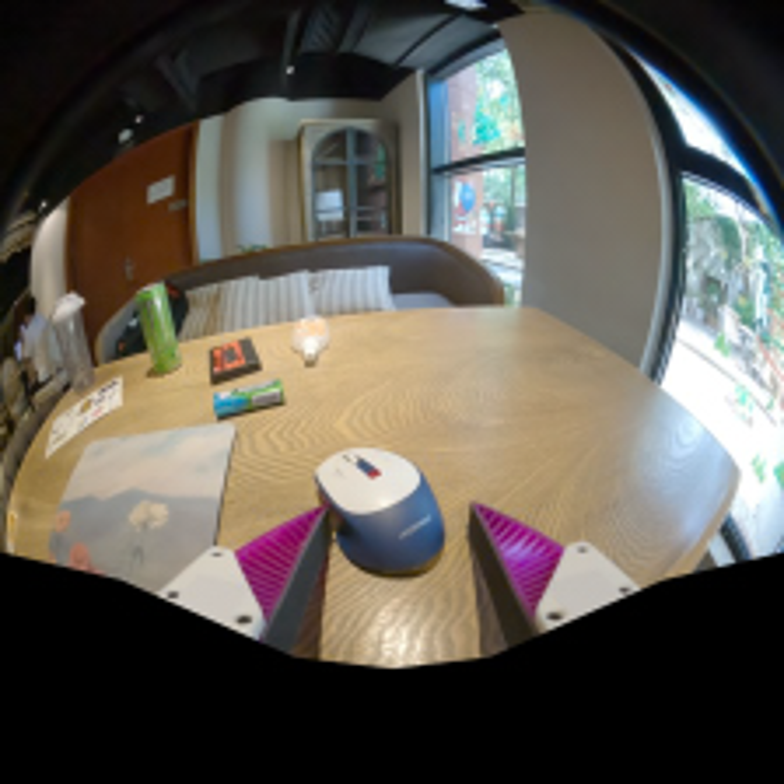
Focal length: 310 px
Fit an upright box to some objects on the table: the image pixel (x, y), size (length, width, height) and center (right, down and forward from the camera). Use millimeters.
1. blue and white computer mouse: [390, 519], [94, 61, 42], [-10, 77, 189] mm

